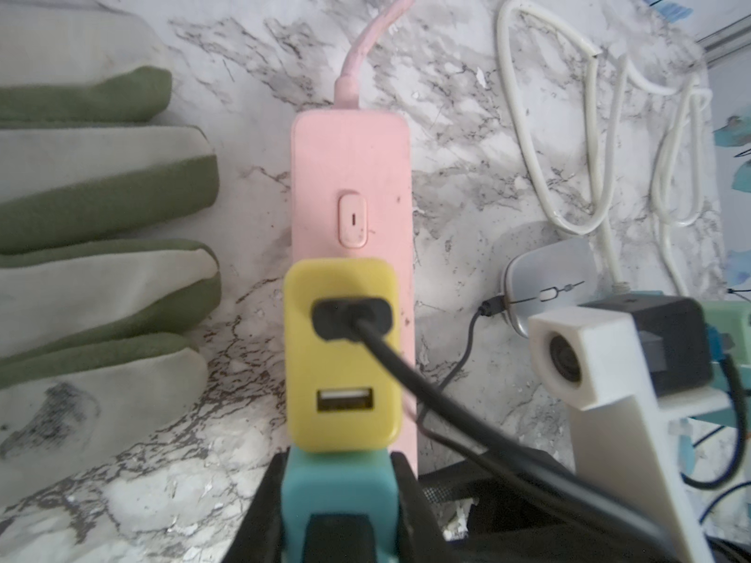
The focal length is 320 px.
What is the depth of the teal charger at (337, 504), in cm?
6.8
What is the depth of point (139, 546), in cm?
11.4
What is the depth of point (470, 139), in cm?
20.8
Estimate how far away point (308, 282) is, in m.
0.07
